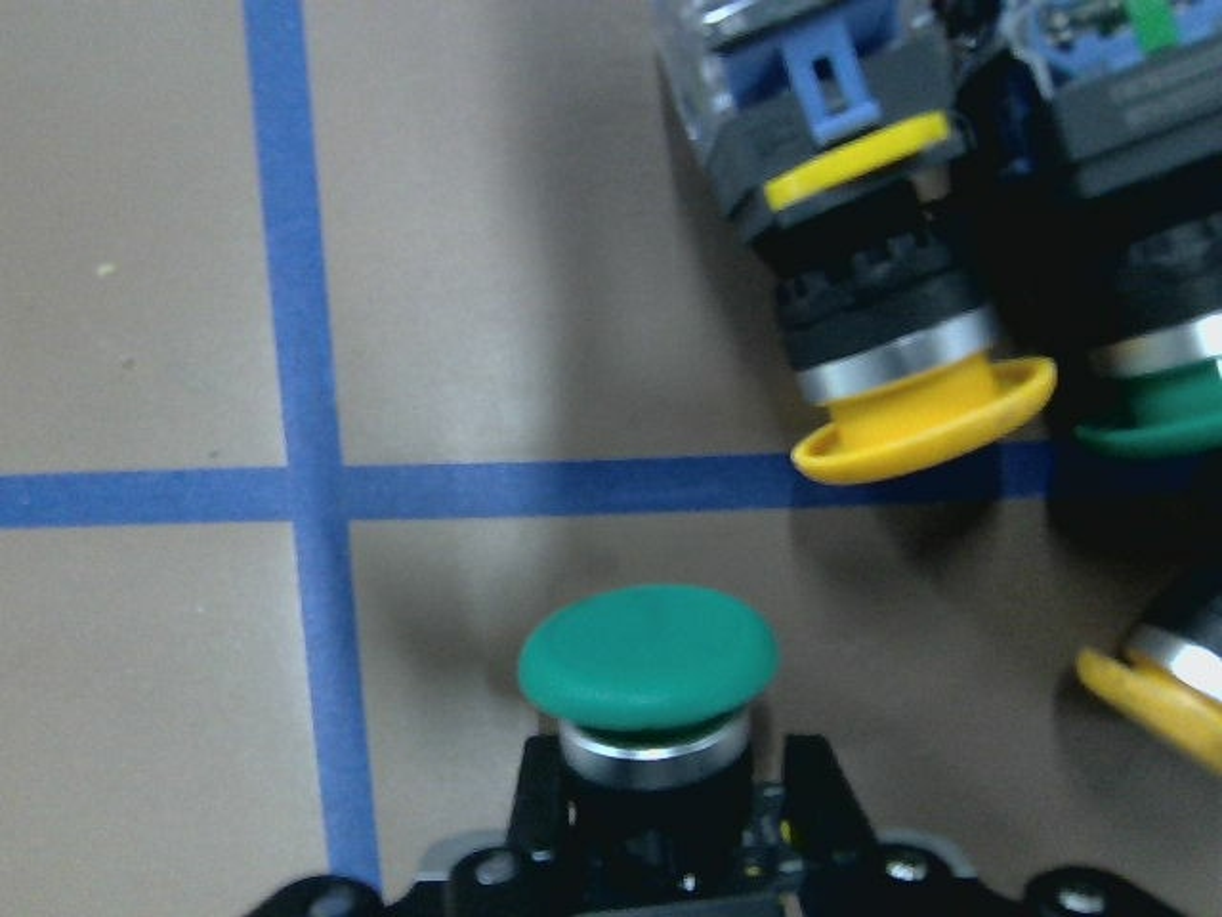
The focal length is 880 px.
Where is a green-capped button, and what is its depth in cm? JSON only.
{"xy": [638, 658], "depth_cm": 13.8}
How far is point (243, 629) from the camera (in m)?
0.165
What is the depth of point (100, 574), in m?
0.164
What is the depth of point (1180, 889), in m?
0.168
